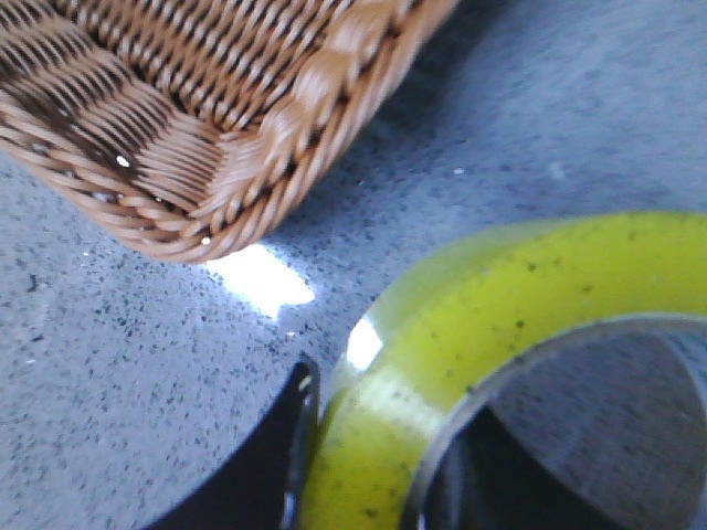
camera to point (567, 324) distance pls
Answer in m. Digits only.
0.079

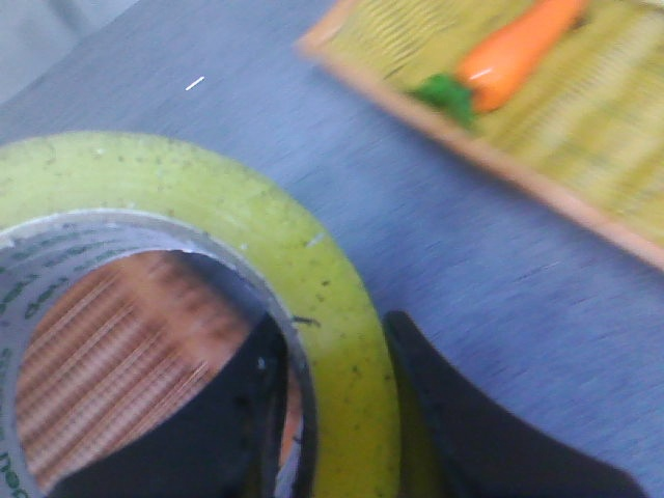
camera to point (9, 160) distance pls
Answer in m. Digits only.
0.092

